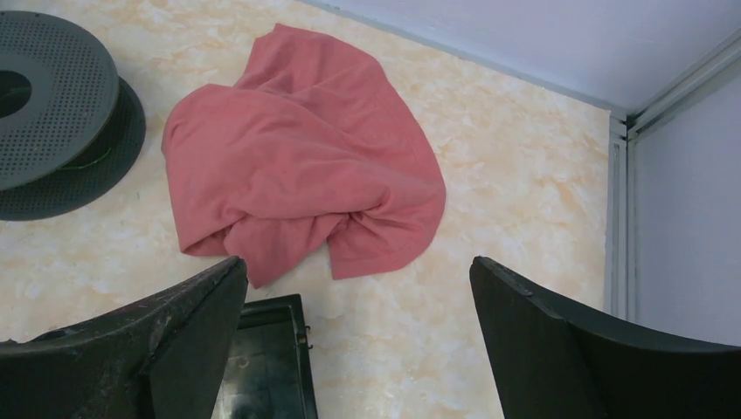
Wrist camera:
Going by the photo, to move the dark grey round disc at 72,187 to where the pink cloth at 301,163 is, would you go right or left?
right
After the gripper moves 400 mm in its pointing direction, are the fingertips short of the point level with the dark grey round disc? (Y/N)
N
